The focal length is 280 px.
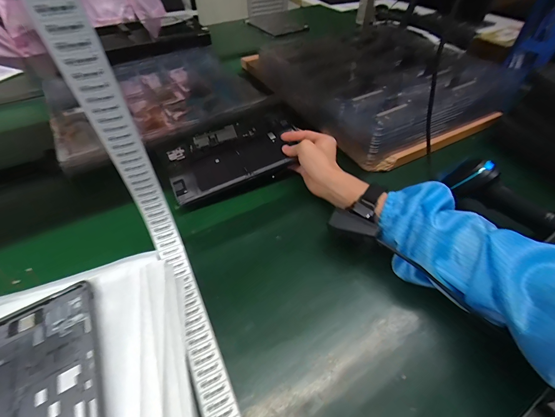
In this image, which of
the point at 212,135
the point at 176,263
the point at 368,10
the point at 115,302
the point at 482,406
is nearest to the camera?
the point at 115,302

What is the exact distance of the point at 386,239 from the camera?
14.76 inches

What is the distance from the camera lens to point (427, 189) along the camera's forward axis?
0.372 m

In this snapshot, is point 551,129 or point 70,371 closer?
point 70,371

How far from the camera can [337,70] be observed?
63.4 centimetres

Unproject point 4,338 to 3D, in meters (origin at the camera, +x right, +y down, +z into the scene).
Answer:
(-0.230, 0.110, 0.240)

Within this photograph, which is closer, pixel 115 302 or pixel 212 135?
pixel 115 302

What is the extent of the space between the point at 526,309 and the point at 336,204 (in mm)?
249

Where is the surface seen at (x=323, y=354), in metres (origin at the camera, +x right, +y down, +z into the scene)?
(0.053, 0.168, 0.328)

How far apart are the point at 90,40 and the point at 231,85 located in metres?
0.561

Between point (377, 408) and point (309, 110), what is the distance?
53.2 centimetres

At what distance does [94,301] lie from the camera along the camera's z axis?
25.1 centimetres

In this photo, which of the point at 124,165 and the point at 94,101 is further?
the point at 124,165

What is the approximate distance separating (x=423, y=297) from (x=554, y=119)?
0.475 m

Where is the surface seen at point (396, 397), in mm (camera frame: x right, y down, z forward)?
(127, 201, 303)

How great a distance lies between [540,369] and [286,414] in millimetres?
250

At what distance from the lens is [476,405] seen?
0.300m

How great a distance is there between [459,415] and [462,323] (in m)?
0.103

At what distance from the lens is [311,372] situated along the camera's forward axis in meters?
0.317

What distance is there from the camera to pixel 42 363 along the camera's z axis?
0.222 meters

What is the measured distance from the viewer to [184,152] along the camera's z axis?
0.542 m

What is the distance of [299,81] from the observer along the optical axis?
0.619m

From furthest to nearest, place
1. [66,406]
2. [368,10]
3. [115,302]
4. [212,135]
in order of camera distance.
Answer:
[368,10], [212,135], [115,302], [66,406]
